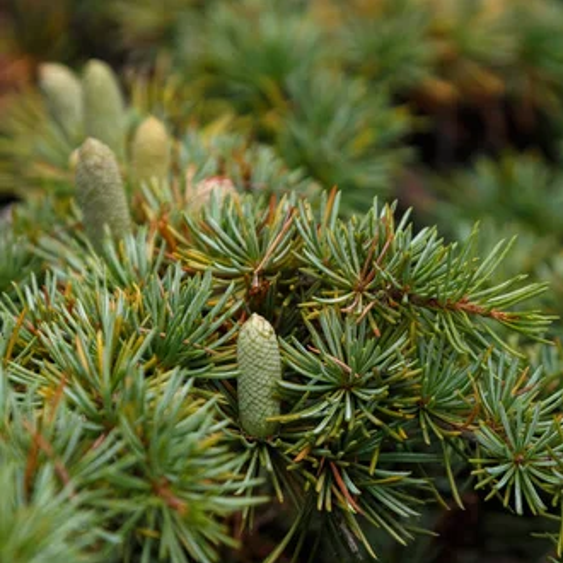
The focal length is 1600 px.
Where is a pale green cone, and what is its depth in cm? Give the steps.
Position in the image: (258, 376)
Endpoints: (258, 314), (258, 437)
Size in the image = 437 - 314 = 123 px
Actual size ≈ 3.7 cm
Depth = focal length · actual size / size in the image = 1600 · 3.7 / 123 = 48.1 cm
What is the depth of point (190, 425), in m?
0.46
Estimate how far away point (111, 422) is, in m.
0.46
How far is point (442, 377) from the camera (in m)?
0.50
